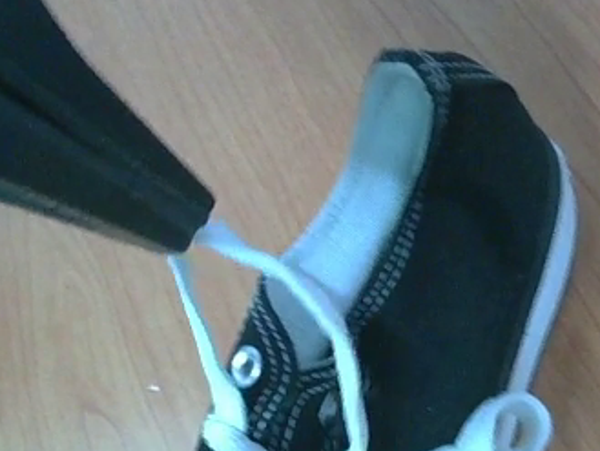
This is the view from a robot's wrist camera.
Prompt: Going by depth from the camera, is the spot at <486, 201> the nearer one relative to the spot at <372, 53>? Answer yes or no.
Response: Yes.

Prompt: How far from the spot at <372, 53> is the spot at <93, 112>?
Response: 177mm.

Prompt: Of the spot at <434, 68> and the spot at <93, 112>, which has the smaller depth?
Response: The spot at <93, 112>.

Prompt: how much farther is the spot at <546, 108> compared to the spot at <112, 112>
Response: 117mm.

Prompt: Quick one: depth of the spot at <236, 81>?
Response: 297mm.

